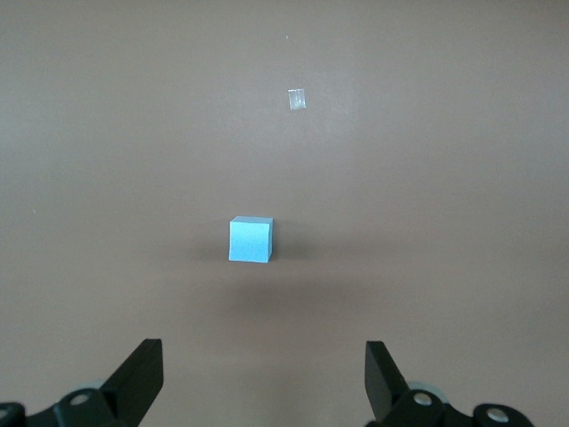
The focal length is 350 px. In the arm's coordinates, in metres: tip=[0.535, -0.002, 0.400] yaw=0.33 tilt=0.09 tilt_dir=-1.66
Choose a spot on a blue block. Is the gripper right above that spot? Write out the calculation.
Blue block: at (250, 231)
Where the gripper would land: (290, 212)
Offset right in the picture ≈ -0.058 m
Offset up in the picture ≈ -0.019 m
Picture right, in the arm's axes = (cos(yaw), sin(yaw)) = (cos(0.33), sin(0.33)) = (0.946, 0.324)
Picture up, in the arm's axes = (-sin(yaw), cos(yaw)) = (-0.324, 0.946)
Move = offset right · picture right + offset up · picture up = -0.058 · (0.946, 0.324) + (-0.019) · (-0.324, 0.946) = (-0.049, -0.037) m
Goal = tip + move = (0.535, -0.002) + (-0.049, -0.037) = (0.486, -0.039) m
Length of the move = √((-0.049)² + (-0.037)²) = 0.061 m
Lined up (within 0.02 m)? 0.061 ≥ 0.02, so no
